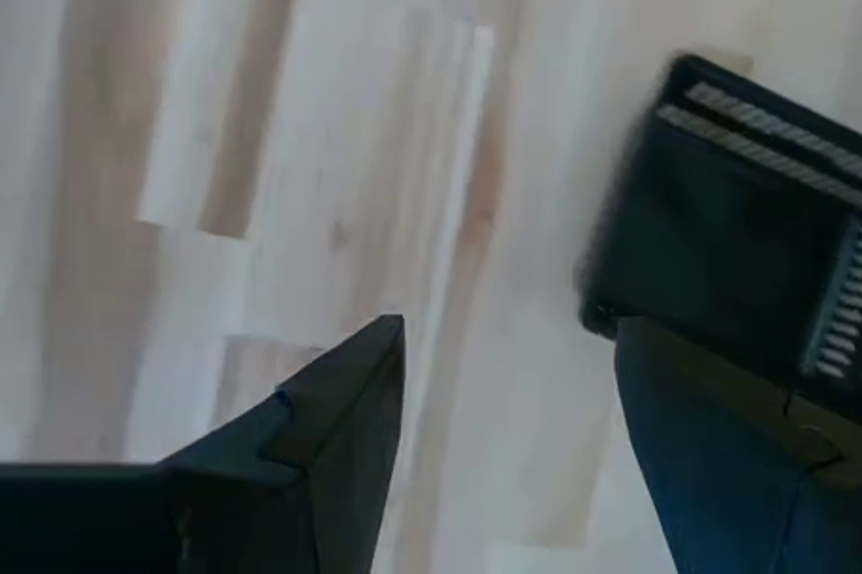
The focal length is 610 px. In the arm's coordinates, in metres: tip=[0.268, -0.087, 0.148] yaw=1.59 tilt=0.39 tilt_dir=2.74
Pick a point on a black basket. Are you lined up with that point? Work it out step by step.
Black basket: pixel (783, 245)
Where the gripper would land: (429, 286)
Gap right in the image ≈ 0.177 m
Gap up in the image ≈ 0.019 m
Image right, in the arm's axes = (cos(yaw), sin(yaw)) = (cos(1.59), sin(1.59)) = (-0.019, 1.000)
Image up, in the arm's axes = (-sin(yaw), cos(yaw)) = (-1.000, -0.019)
Move = gap right × image right + gap up × image up = 0.177 × (-0.019, 1.000) + 0.019 × (-1.000, -0.019) = (-0.022, 0.177) m
Goal = tip + move = (0.268, -0.087) + (-0.022, 0.177) = (0.246, 0.090) m
Distance to move = √((-0.022)² + 0.177²) = 0.178 m
Lined up (within 0.02 m)? 0.178 ≥ 0.02, so no
